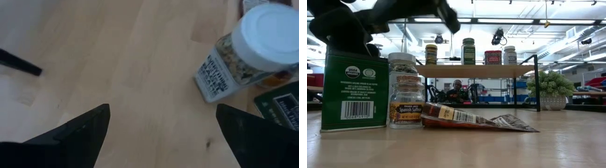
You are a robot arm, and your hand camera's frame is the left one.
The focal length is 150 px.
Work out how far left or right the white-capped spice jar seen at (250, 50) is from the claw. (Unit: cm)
Just about 5.1 cm to the right.

